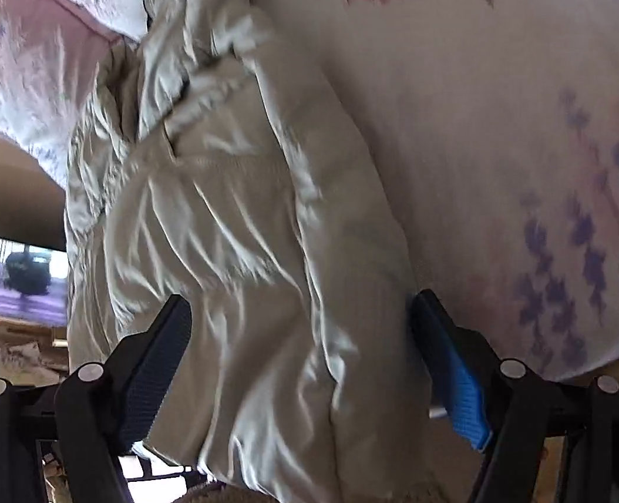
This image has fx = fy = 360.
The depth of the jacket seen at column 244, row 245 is 14.6 centimeters.
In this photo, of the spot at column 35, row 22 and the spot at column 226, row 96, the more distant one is the spot at column 35, row 22.
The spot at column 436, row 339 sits 9.7 centimeters from the camera.
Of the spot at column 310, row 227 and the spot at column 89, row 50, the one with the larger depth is the spot at column 89, row 50.
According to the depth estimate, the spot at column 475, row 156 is 11.4 centimeters from the camera.
